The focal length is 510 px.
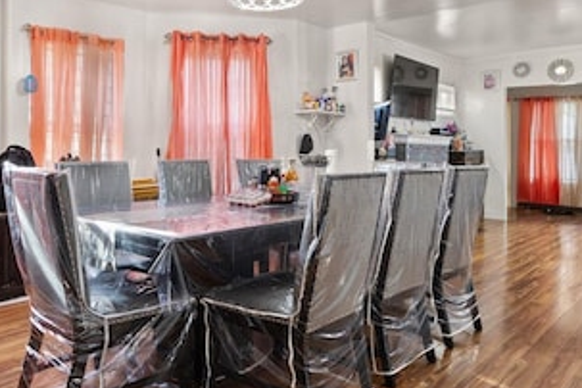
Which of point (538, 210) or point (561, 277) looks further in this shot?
point (538, 210)

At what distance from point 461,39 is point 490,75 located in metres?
1.69

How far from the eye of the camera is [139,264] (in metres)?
2.47

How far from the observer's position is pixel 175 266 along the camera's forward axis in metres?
2.09

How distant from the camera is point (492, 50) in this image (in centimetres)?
745

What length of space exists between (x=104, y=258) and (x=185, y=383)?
0.69 metres

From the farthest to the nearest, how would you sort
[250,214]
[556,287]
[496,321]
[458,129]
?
[458,129] → [556,287] → [496,321] → [250,214]

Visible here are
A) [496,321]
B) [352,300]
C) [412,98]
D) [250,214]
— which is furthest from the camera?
[412,98]

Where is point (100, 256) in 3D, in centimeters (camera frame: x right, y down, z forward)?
(-93, 29, 245)

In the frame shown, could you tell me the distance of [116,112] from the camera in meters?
4.32

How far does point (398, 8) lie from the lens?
183 inches

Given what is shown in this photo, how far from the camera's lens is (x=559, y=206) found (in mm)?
8556

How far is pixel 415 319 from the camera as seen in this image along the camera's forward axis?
261 centimetres

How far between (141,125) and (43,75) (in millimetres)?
1021

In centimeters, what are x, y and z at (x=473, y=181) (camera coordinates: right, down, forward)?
(102, -9, 298)

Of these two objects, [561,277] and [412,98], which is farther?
[412,98]

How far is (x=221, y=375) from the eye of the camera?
2.34m

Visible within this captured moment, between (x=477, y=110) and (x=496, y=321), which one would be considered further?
(x=477, y=110)

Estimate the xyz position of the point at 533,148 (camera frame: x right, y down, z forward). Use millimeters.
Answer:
(3934, -796, 8651)

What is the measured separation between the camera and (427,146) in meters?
6.01

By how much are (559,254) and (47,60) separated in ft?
16.8

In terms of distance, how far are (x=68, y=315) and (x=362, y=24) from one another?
423cm

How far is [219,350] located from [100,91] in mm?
2820
